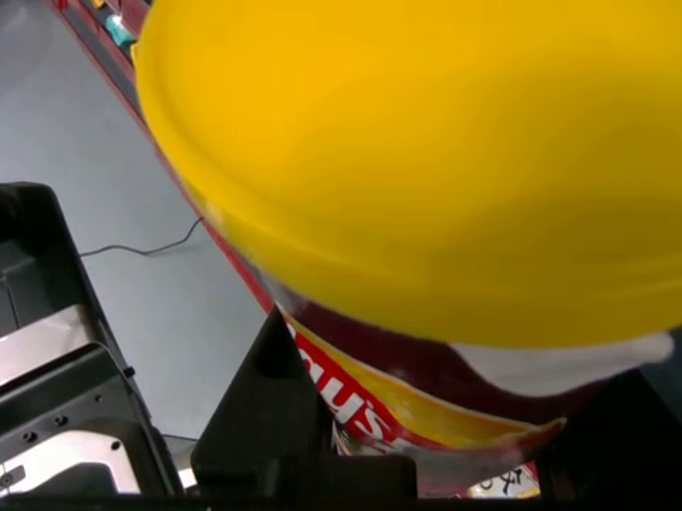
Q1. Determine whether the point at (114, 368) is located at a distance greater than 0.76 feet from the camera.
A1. yes

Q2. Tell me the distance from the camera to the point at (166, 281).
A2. approximately 4.7 feet

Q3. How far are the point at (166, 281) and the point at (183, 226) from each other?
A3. approximately 0.6 feet

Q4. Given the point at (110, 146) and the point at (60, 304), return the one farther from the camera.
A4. the point at (110, 146)

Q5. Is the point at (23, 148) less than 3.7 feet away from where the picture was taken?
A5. no

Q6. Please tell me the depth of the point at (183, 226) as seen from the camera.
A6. approximately 4.9 feet

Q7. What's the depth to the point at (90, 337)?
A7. approximately 1.5 feet

